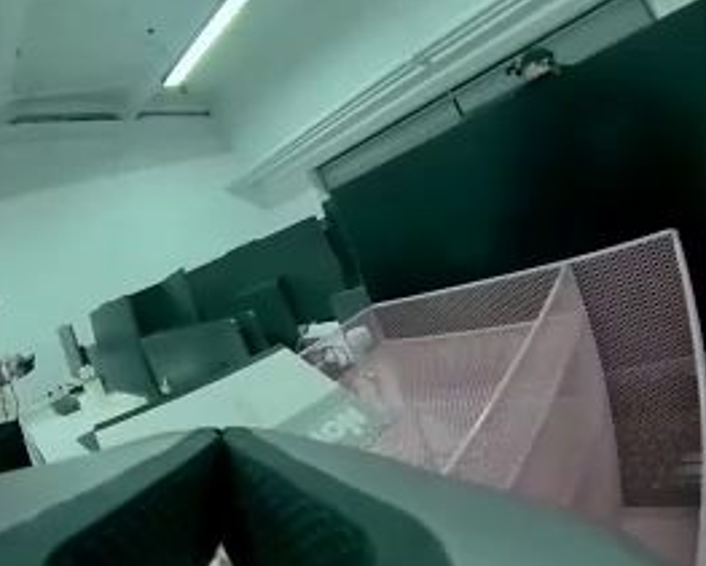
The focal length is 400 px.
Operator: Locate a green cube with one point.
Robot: Not in this picture.
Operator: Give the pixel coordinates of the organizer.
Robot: (x=594, y=358)
